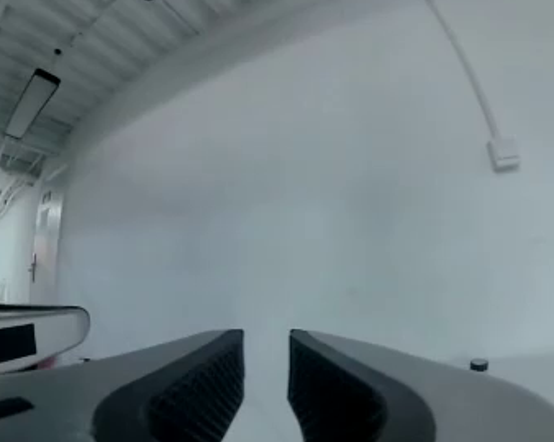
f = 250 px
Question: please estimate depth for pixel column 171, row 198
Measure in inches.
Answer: 46.6

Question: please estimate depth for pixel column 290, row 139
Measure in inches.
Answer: 36.5

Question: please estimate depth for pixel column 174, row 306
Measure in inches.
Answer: 42.0

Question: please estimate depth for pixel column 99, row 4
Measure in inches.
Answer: 39.2

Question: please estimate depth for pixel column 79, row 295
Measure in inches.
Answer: 61.5

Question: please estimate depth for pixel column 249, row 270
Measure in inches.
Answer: 36.2

